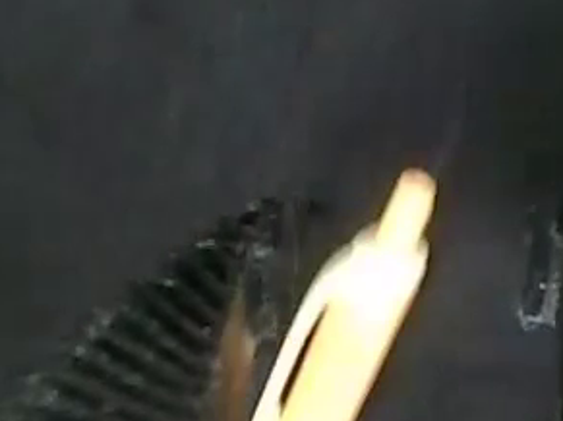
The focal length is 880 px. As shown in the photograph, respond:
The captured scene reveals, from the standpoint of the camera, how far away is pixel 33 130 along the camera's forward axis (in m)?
0.125

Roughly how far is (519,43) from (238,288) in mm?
47

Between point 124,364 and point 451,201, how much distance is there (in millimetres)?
50

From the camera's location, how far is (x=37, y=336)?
0.149 metres

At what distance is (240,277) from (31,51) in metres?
0.041

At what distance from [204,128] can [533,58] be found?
0.149ft

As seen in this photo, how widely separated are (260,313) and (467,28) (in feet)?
0.154

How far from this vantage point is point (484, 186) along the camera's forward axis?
122 millimetres

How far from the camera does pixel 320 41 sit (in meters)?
0.111

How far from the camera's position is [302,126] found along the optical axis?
119 mm

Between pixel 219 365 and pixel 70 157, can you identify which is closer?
pixel 219 365

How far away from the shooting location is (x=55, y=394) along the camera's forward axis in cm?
9.7

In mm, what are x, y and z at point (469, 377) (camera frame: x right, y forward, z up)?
(30, 144, -27)

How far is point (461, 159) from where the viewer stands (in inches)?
4.70

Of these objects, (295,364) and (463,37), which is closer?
(463,37)

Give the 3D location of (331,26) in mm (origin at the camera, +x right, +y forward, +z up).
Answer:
(6, 110, 23)

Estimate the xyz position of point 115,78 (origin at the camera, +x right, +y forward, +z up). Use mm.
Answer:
(-22, 118, 18)

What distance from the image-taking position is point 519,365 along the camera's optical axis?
0.141 meters

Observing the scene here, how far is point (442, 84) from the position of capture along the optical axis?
0.369 ft

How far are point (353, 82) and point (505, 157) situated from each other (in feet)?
0.078

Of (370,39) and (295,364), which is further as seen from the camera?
(295,364)
